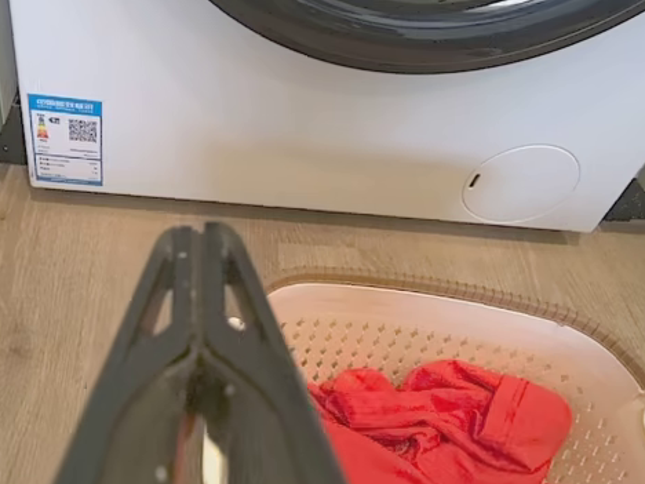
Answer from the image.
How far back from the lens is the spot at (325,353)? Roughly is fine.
56 cm
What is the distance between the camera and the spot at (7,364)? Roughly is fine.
56 cm
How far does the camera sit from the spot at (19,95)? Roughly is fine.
60 cm
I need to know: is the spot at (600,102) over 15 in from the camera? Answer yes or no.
yes
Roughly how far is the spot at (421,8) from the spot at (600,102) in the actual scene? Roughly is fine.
22 cm
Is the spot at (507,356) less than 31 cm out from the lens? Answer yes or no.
no
